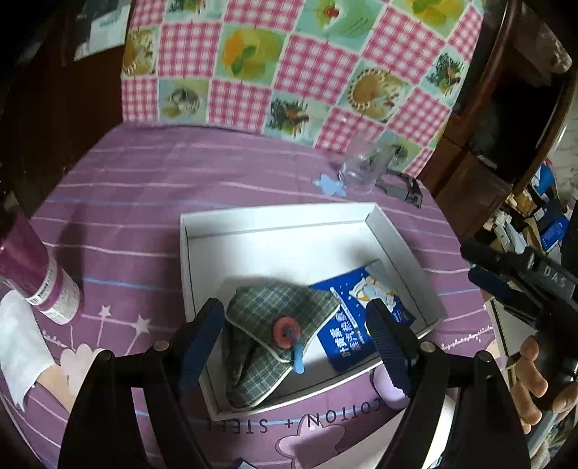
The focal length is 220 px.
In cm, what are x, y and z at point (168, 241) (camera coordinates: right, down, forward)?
(-14.8, 0.0, 23.1)

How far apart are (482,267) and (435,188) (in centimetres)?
54.3

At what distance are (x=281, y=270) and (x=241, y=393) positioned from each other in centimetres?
14.1

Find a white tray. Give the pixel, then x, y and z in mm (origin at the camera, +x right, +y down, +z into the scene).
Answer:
[278,220], at (-19, -26, 271)

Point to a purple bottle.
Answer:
(36, 274)

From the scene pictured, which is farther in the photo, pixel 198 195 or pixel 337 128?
pixel 337 128

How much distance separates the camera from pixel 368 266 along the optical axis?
272 millimetres

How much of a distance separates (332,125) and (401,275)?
0.331m

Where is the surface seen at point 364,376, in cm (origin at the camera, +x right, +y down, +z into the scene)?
(7.2, 13.7, 18.8)

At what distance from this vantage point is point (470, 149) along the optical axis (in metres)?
0.425

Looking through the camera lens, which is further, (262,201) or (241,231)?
(262,201)

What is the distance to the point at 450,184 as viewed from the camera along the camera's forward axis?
0.521 m

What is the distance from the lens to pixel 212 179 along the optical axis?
1.040ft

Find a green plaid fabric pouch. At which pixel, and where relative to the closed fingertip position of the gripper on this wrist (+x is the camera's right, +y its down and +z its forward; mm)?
(260, 306), offset (-26, 15, 35)

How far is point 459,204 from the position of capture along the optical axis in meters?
0.586

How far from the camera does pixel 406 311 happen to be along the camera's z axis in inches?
9.65

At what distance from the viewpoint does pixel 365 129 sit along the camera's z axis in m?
0.418

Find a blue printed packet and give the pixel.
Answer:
[361, 325]

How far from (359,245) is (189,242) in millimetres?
222

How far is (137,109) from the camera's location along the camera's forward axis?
1.112 ft

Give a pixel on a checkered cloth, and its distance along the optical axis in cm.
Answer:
(289, 65), 30.1 cm

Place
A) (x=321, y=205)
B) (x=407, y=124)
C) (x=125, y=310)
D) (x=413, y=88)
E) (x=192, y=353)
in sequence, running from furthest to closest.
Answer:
(x=407, y=124), (x=413, y=88), (x=321, y=205), (x=125, y=310), (x=192, y=353)
